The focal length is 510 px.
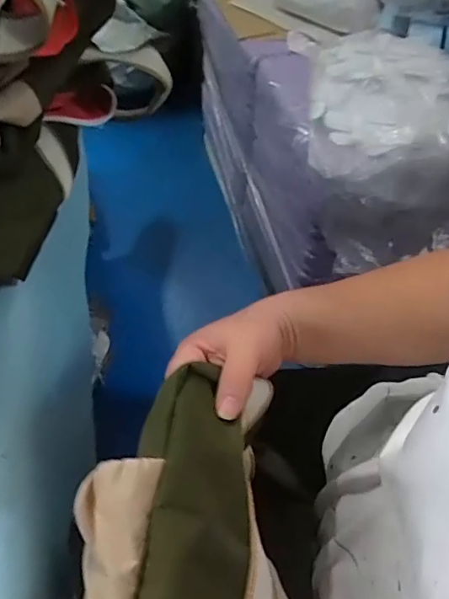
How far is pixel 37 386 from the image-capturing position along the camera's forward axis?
1.605 feet

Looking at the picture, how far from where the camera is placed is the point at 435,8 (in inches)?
35.29

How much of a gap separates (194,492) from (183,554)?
32mm

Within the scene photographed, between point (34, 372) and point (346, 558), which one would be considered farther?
point (34, 372)

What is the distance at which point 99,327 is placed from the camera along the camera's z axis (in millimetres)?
1177

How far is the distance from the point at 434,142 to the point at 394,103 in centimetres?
10.5

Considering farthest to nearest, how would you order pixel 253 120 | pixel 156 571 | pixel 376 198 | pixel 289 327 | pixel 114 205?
pixel 114 205 → pixel 253 120 → pixel 376 198 → pixel 289 327 → pixel 156 571

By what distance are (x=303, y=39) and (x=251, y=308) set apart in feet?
2.72

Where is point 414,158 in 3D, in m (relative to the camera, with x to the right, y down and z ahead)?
(0.286, -0.211, 0.771)

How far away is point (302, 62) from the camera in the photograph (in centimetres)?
98.2

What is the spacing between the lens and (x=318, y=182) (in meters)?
0.83

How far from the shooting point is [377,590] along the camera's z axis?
0.37m

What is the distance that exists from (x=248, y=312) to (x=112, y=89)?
0.33 m

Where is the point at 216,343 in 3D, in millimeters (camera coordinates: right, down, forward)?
(-6, 33, 381)

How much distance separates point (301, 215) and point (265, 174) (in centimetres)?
14.2

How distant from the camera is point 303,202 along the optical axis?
2.970ft

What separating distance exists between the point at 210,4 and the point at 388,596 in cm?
119.9

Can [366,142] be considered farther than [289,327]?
Yes

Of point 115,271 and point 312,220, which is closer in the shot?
point 312,220

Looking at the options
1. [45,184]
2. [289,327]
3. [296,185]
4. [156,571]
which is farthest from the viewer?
[296,185]

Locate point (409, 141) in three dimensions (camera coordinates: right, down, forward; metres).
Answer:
(0.287, -0.244, 0.795)

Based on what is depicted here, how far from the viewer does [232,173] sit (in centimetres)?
132.4

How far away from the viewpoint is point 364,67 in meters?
0.86
